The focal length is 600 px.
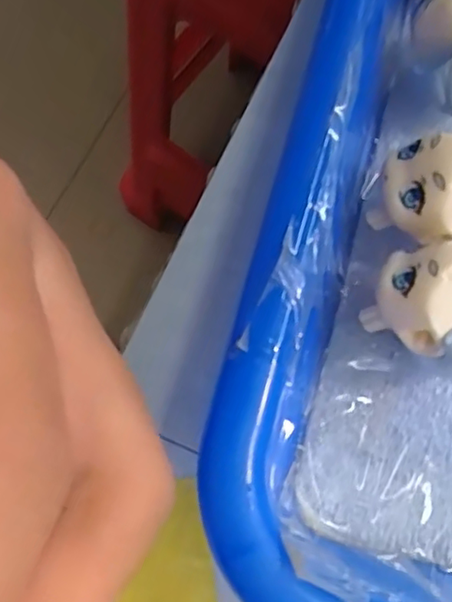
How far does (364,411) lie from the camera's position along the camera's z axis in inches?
4.69

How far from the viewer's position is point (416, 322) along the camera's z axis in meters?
0.11

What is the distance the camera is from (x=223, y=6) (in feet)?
1.97

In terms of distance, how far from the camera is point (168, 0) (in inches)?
24.76

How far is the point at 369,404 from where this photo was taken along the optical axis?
0.12 m

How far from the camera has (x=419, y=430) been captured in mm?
118

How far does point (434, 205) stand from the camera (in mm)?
113

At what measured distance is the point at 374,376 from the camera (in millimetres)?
121
